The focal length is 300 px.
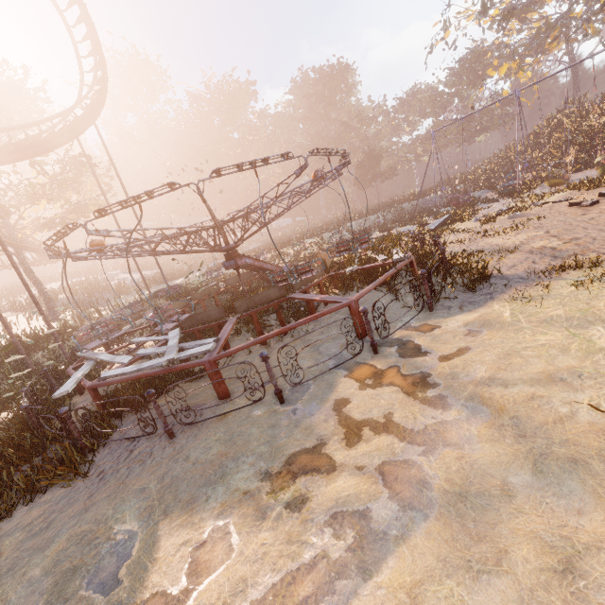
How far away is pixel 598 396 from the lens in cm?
317

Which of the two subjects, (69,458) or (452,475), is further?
(69,458)

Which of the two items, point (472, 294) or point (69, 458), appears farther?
point (472, 294)

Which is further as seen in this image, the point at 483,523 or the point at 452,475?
the point at 452,475

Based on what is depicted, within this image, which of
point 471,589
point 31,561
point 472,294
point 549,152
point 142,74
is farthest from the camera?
point 142,74

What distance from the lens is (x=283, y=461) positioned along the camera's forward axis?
3910 mm

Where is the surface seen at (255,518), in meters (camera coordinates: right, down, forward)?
(-0.50, 2.29, 3.21)

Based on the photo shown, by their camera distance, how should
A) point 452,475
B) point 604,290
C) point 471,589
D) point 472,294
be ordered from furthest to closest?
point 472,294 → point 604,290 → point 452,475 → point 471,589

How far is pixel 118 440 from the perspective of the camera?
5508 millimetres

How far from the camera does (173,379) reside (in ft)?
26.9

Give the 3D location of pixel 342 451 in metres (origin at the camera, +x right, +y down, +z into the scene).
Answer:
(0.50, 1.85, 3.76)

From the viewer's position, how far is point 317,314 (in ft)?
20.6

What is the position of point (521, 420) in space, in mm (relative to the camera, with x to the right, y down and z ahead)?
(2381, 1280, 3291)

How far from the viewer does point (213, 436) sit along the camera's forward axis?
16.2 feet

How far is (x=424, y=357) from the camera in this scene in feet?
17.0

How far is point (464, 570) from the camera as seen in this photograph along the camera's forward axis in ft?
7.27

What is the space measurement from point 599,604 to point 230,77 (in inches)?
3260

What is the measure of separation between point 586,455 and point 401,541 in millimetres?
1834

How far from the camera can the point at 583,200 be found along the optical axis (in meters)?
11.9

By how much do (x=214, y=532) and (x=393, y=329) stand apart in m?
4.83

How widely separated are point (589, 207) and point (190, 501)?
50.5ft

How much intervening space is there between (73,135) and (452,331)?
21769mm

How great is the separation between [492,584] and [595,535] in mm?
832
